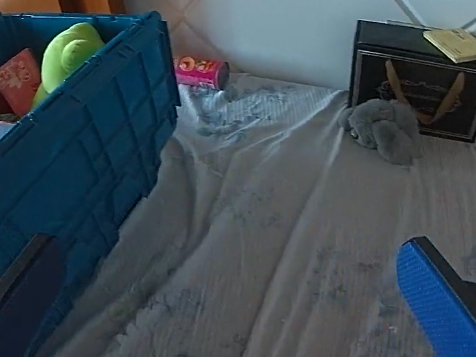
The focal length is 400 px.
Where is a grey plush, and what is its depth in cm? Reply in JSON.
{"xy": [386, 127], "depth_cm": 68.0}
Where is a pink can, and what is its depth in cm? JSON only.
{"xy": [191, 72], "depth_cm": 90.2}
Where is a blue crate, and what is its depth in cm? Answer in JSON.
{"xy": [76, 165], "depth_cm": 42.2}
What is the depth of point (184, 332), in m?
0.482
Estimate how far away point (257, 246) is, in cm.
58.4
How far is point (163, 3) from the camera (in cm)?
94.9
